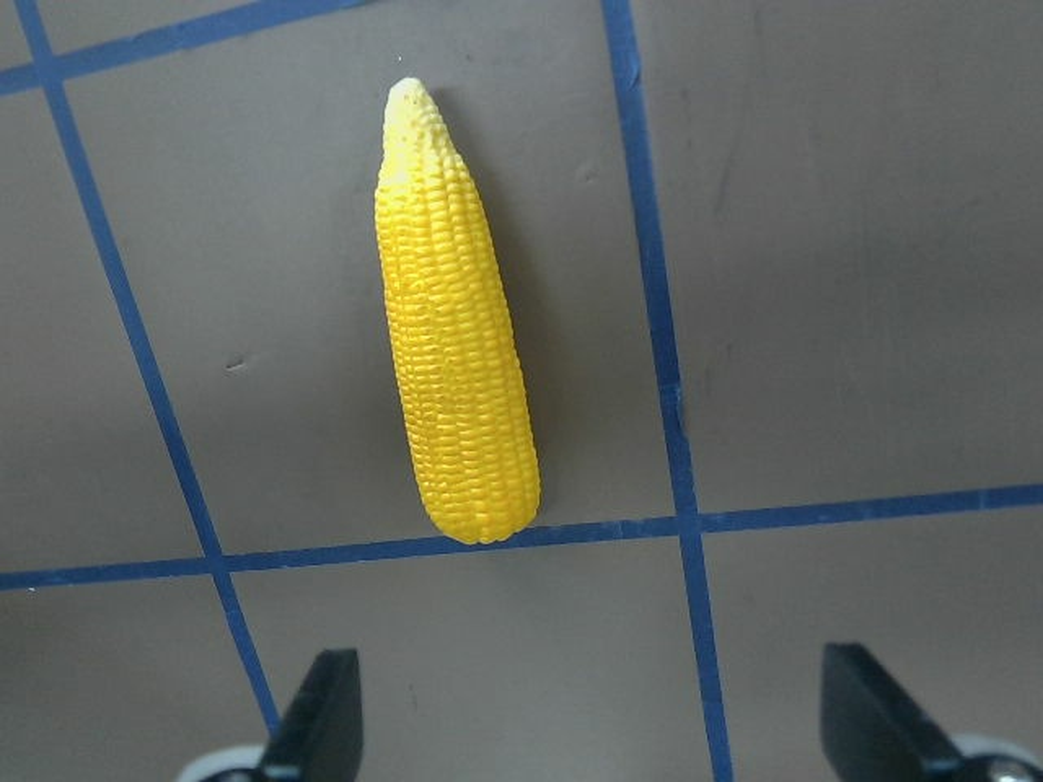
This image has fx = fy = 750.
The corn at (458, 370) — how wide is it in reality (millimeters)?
About 46 millimeters
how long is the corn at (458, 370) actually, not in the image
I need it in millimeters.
About 181 millimeters
